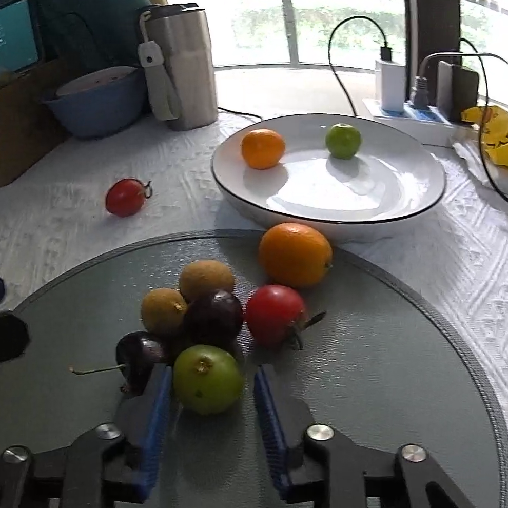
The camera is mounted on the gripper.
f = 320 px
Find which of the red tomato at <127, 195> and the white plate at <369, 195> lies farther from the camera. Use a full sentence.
As for the red tomato at <127, 195> and the white plate at <369, 195>, the farther away is the red tomato.
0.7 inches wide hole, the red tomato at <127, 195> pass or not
no
